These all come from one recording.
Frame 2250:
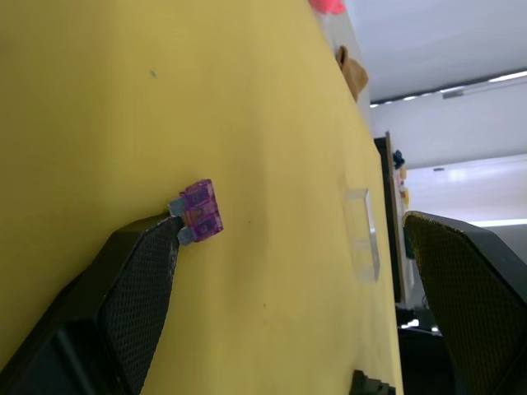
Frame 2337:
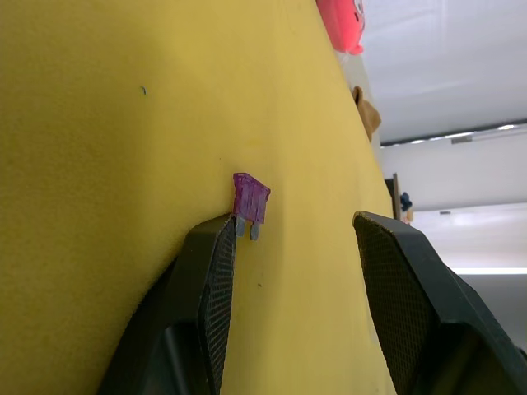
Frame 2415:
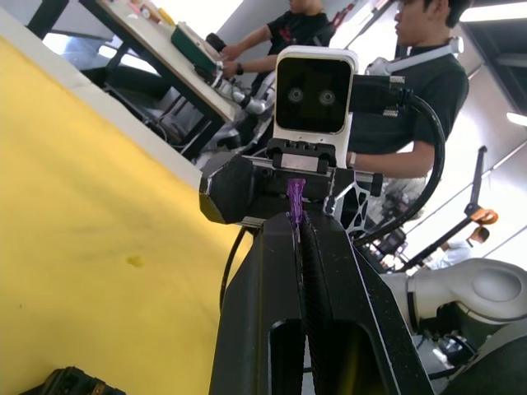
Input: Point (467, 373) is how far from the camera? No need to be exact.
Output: About 27 cm from the camera.
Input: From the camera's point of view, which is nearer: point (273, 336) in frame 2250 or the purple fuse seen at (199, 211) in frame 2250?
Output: Should be the purple fuse seen at (199, 211) in frame 2250.
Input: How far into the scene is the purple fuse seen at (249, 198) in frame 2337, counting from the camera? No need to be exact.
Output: The camera is 11 cm from the purple fuse seen at (249, 198) in frame 2337.
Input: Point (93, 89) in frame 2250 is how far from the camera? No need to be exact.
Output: I'd estimate 8 cm.
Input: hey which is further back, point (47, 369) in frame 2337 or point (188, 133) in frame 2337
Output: Point (188, 133) in frame 2337 is more distant.
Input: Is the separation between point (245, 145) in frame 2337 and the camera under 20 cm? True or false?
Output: true
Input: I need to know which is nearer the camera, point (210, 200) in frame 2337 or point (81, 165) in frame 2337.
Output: Point (81, 165) in frame 2337, I think.
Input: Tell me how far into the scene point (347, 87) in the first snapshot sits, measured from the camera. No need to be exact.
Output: About 51 cm.
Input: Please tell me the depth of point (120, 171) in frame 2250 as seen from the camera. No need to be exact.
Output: It's 9 cm away.
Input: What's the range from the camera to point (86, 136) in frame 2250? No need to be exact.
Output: Estimated at 8 cm.
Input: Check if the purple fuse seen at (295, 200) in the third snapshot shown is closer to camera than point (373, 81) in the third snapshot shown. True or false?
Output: true
